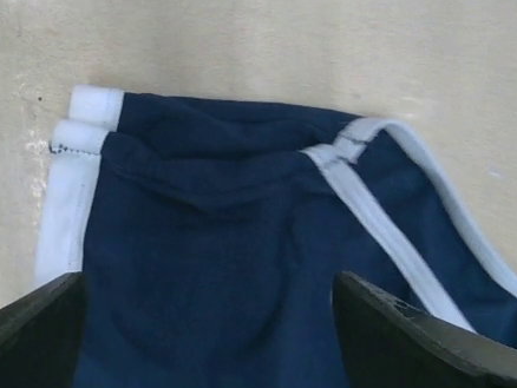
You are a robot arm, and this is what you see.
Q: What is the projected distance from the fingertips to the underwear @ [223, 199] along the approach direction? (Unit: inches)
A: 1.7
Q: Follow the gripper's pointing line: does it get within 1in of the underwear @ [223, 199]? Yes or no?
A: Yes
